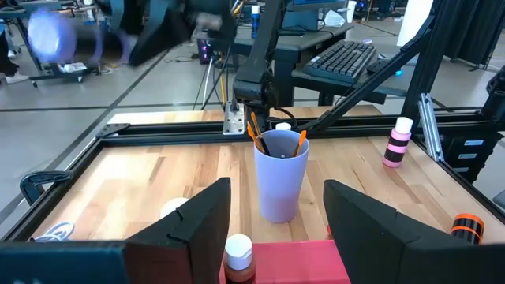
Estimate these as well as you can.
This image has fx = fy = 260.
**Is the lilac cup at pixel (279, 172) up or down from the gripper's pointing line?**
Down

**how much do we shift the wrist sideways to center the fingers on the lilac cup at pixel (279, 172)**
22 mm to the right

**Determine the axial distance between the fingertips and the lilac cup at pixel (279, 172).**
About 210 mm

